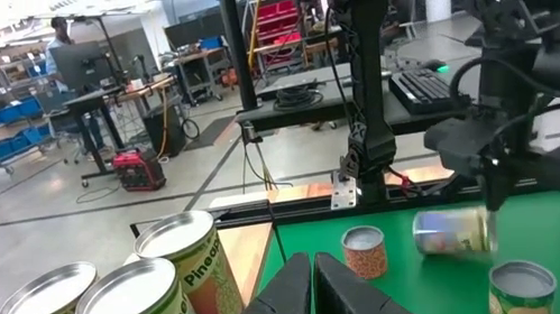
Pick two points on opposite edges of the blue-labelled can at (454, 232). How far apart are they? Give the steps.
True size ≈ 6.6 cm
Edges: (453, 209), (455, 254)
Apparent size = sqrt((455 - 453)^2 + (254 - 209)^2) = 45 px
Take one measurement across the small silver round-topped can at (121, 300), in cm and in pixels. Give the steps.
True size ≈ 7.1 cm
Edges: (78, 302), (187, 299)
Apparent size = sqrt((187 - 78)^2 + (302 - 299)^2) = 109 px
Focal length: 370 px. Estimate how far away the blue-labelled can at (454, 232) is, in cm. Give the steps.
Distance from the camera = focal length * true size / apparent size = 370 * 6.6 / 45 = 54.3 cm
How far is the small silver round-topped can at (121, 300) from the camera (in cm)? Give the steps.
Distance from the camera = focal length * true size / apparent size = 370 * 7.1 / 109 = 24.1 cm
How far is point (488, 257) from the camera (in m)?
0.530
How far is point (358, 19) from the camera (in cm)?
54.3
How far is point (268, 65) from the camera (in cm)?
526.1
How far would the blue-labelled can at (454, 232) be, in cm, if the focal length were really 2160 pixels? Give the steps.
Distance from the camera = focal length * true size / apparent size = 2160 * 6.6 / 45 = 316.8 cm
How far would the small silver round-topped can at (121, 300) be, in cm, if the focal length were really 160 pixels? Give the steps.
Distance from the camera = focal length * true size / apparent size = 160 * 7.1 / 109 = 10.4 cm
